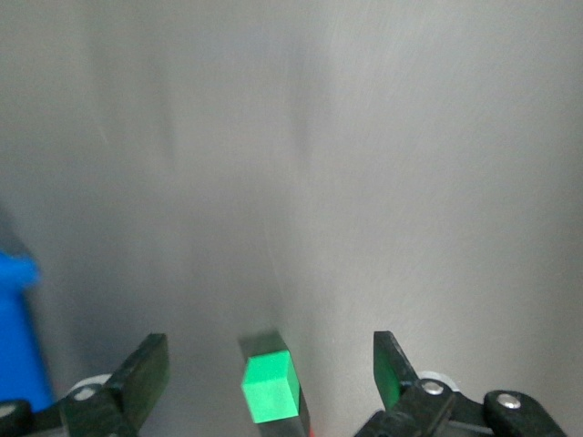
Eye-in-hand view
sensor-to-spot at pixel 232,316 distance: 0.29 m.
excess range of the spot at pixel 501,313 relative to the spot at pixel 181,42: 0.04 m.
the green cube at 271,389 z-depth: 0.26 m.
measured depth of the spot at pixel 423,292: 0.28 m.
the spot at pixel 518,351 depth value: 0.29 m.
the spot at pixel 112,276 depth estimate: 0.28 m.
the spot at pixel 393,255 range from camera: 0.27 m.
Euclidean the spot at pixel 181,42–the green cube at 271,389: 0.26 m.
